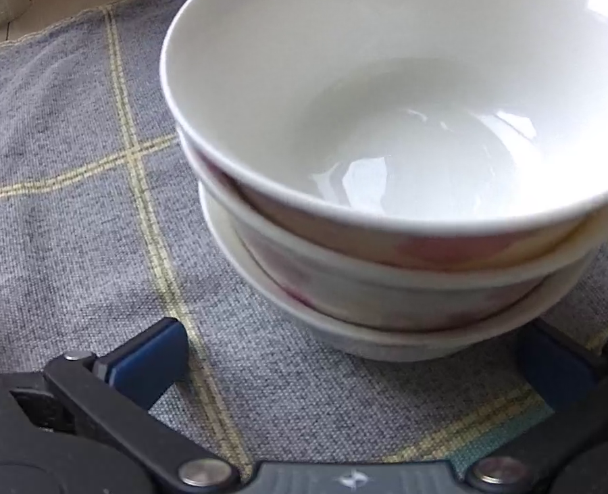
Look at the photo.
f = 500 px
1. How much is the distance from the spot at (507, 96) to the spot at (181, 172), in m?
around 0.126 m
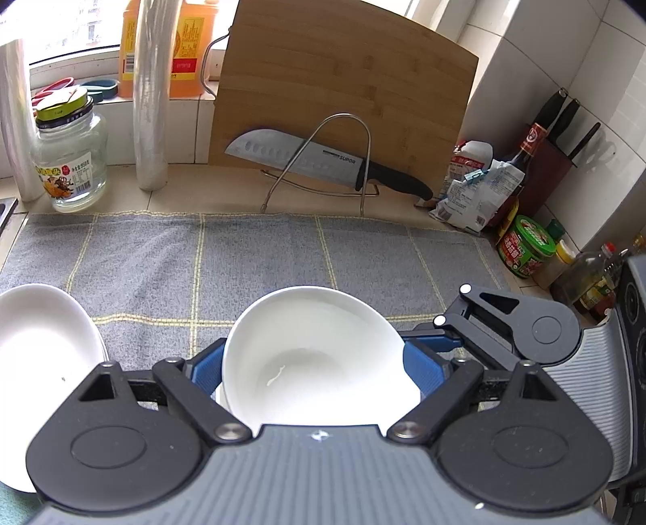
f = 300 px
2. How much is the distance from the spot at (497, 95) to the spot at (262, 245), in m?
around 0.492 m
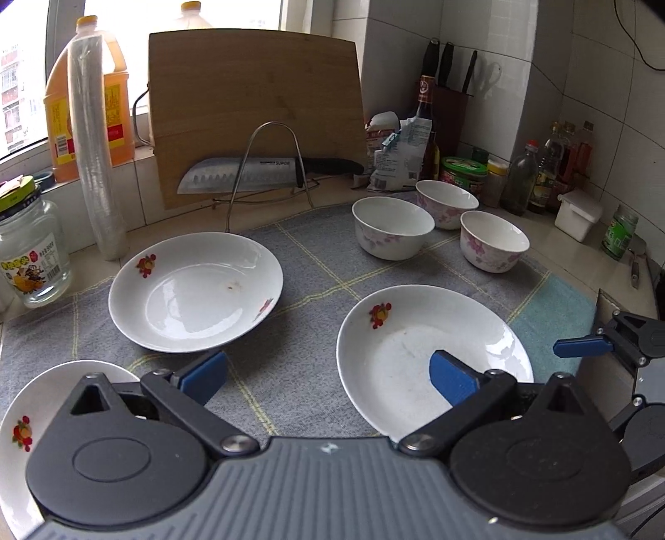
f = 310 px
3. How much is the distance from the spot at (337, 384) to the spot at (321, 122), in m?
around 0.390 m
